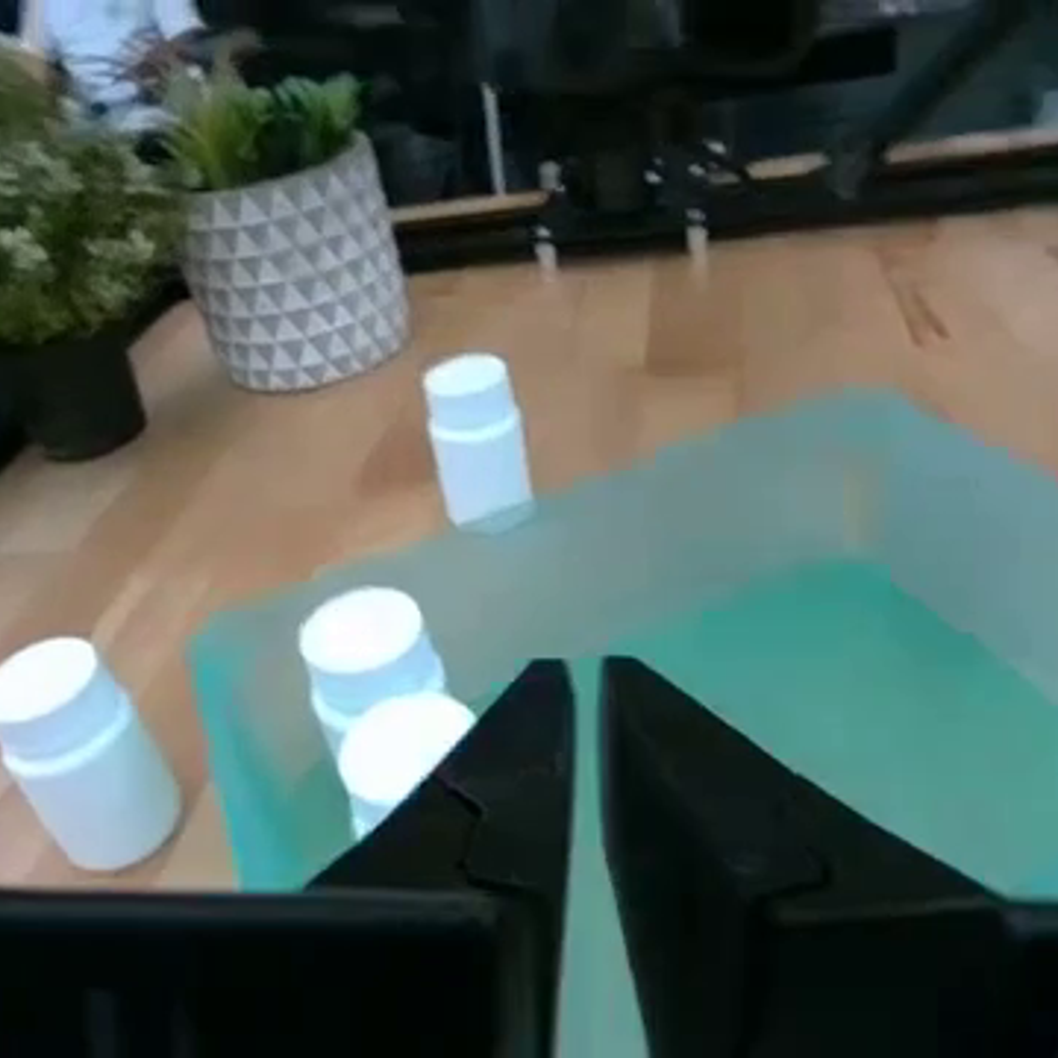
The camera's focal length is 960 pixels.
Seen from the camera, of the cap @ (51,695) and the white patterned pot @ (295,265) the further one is the white patterned pot.
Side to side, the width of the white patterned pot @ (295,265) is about 12.0 cm.
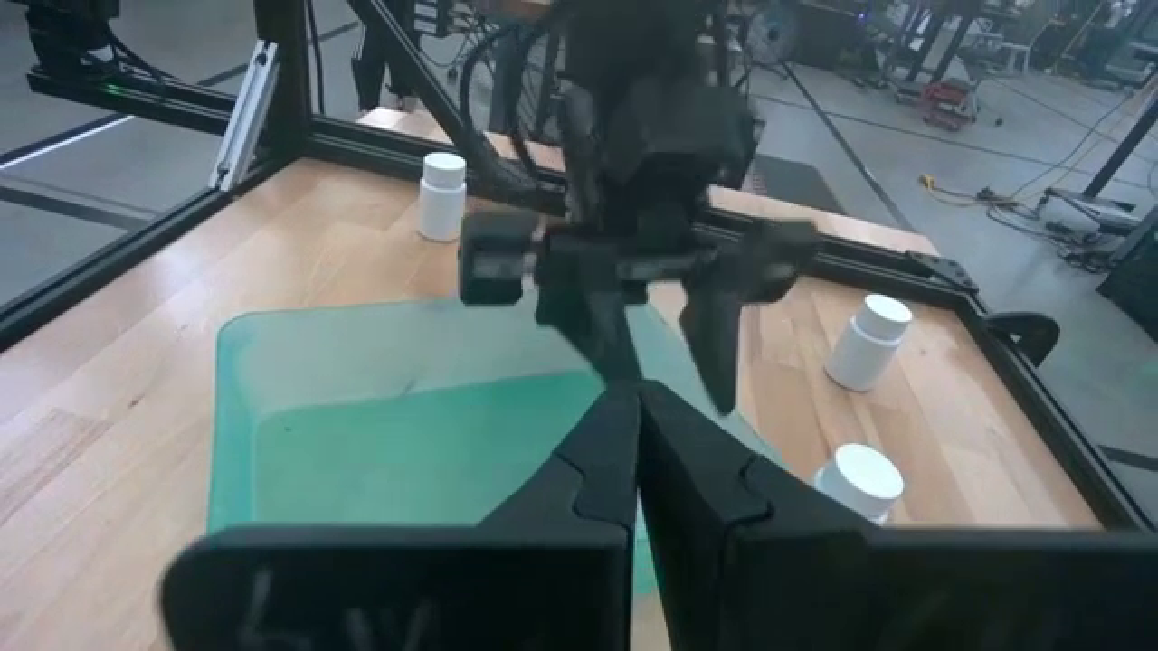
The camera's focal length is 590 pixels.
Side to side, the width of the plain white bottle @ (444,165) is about 3.9 cm.
